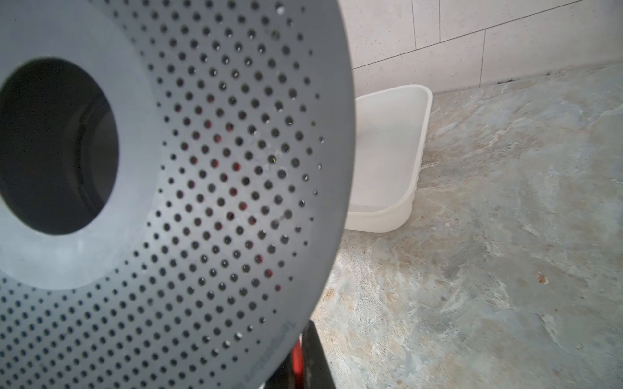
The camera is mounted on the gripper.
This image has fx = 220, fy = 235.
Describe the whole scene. A grey, rounded object covered in small holes fills much of the left side, close to the camera. Behind it, a white plastic container rests on a mottled grey and beige surface. Pale tiles or panels run along the top of the view.
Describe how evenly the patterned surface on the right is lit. Fairly even, soft light.
depth from camera for point column 323, row 376
(in centimeters) Just the number. 6.4
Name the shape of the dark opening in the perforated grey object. Round, like a circle.
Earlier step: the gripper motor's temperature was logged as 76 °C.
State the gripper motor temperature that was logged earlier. The gripper motor's temperature was logged as 76 °C.
Quick one: depth of point column 396, row 74? (in centimeters) Just the number. 44.6
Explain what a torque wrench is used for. A torque wrench is used to tighten a fastener to a specific torque.
I'd like the distance from the camera to the empty white tub at column 388, row 151. (in centimeters) Just the number. 38.7
